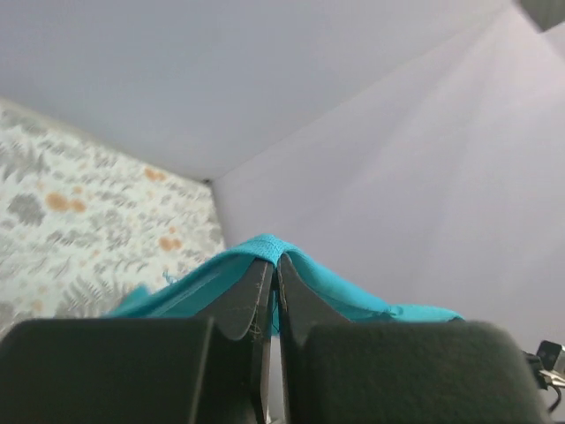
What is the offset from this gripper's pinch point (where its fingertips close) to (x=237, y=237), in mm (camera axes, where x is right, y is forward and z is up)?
(-119, 938, -51)

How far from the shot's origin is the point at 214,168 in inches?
43.50

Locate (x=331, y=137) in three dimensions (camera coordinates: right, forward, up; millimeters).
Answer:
(160, 993, 223)

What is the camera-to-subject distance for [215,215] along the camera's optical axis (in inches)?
43.27

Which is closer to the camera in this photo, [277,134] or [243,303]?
[243,303]

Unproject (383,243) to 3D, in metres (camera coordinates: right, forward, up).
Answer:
(0.271, 0.869, -0.071)

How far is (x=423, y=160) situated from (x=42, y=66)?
2.752ft

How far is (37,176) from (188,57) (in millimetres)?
370

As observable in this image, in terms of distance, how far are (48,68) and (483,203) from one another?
934 millimetres

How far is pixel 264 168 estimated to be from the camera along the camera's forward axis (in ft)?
3.568

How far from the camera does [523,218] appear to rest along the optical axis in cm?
73.4

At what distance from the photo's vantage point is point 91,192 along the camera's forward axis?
0.726 m

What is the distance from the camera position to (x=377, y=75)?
928 mm

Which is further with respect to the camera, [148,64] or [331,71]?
[331,71]

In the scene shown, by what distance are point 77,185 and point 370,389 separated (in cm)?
79.5

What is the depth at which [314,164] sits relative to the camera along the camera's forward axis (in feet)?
3.295

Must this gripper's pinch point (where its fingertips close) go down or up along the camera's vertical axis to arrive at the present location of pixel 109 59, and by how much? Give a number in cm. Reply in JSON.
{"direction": "up", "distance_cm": 31.4}

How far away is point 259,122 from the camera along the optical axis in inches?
38.01

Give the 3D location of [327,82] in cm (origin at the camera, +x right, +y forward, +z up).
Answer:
(13.6, 89.7, 34.4)

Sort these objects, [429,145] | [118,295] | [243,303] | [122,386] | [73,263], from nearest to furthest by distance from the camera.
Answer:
[122,386]
[243,303]
[73,263]
[118,295]
[429,145]

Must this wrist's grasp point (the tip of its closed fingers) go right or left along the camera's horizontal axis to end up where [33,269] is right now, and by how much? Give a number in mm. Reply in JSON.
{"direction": "left", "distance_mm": 393}

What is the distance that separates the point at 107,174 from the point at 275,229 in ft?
1.553

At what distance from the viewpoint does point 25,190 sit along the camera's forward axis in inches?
23.83

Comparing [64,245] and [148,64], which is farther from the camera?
[148,64]

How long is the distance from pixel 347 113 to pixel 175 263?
2.036 ft

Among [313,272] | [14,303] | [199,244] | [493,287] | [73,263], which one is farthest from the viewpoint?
[199,244]

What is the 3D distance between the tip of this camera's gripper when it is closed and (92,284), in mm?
599
